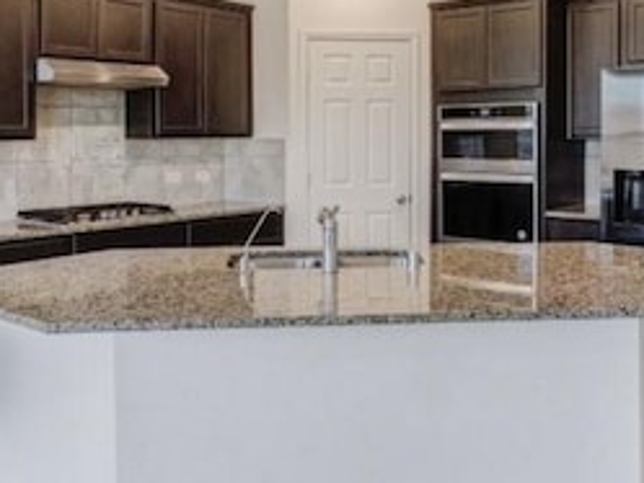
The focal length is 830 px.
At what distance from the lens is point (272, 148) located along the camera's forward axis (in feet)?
18.5

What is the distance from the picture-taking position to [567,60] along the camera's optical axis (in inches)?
199

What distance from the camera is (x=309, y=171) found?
553 centimetres

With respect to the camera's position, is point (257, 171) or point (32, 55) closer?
point (32, 55)

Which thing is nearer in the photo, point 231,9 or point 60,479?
point 60,479

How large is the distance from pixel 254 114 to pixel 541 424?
3.56 metres

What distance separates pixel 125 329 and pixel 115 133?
317 centimetres

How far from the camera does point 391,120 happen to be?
5.58m

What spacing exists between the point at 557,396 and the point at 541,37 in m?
2.95

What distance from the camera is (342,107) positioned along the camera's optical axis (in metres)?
5.52

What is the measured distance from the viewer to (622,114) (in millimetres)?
4378

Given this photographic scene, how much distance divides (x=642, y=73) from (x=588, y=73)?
2.38 feet

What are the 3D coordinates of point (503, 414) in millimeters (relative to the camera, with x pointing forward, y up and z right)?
(2608, -516, 557)

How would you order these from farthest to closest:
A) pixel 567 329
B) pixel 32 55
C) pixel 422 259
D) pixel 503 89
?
1. pixel 503 89
2. pixel 32 55
3. pixel 422 259
4. pixel 567 329

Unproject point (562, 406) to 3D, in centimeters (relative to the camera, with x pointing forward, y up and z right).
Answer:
(261, -50, 74)

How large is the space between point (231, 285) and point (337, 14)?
3235 mm

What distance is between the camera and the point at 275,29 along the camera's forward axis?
5488 millimetres

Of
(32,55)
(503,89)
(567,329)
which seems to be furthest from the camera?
(503,89)

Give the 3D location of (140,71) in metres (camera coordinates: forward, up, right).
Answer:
(4.79, 1.00, -1.05)

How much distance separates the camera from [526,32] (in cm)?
500

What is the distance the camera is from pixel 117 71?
15.3 feet

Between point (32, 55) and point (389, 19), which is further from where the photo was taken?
point (389, 19)

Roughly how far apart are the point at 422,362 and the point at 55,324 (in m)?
1.06
